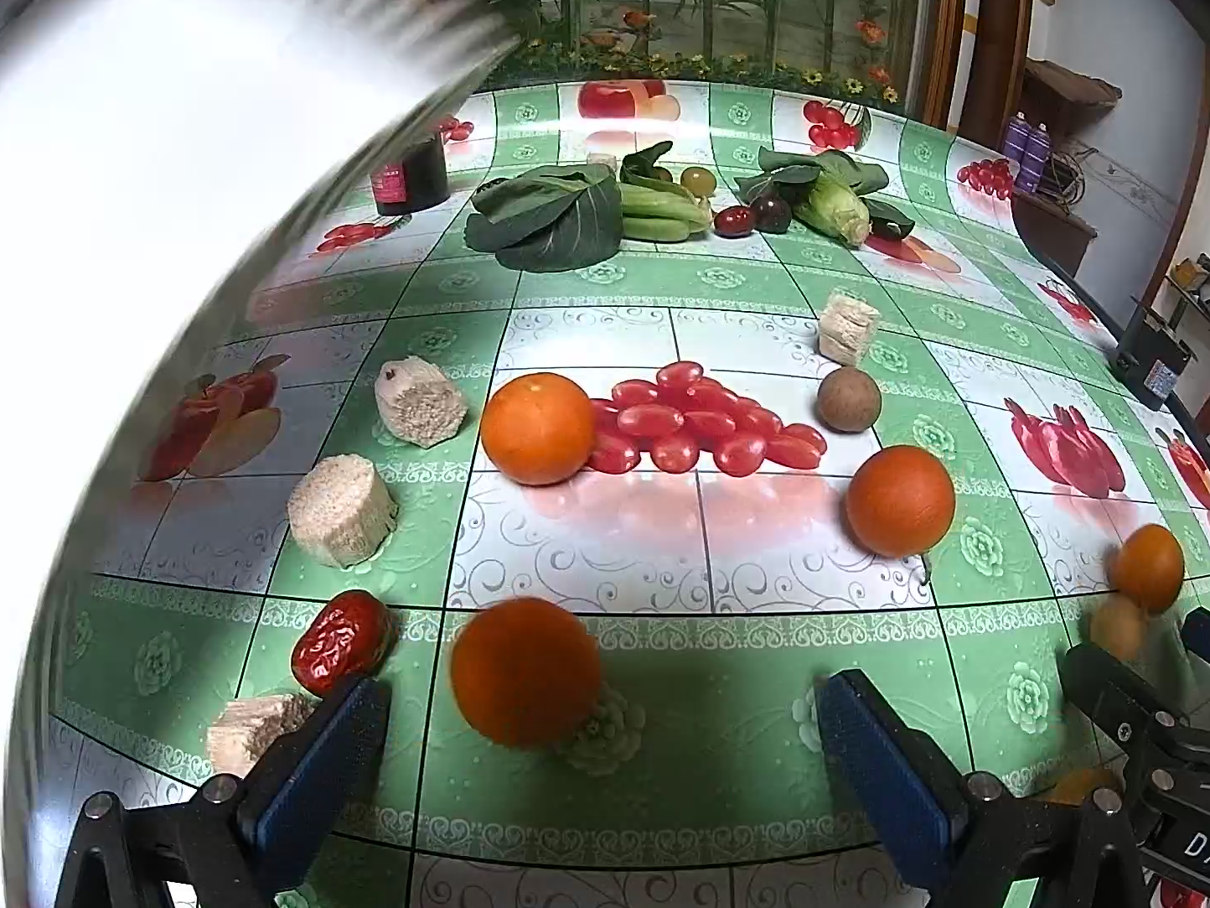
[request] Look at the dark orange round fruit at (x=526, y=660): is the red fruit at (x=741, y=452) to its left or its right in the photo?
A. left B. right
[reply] B
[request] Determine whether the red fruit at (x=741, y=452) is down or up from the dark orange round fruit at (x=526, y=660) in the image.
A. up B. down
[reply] A
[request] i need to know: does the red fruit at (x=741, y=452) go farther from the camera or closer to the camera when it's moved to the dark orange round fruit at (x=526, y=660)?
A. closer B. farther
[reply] A
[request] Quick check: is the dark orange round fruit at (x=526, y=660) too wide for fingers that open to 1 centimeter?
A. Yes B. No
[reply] A
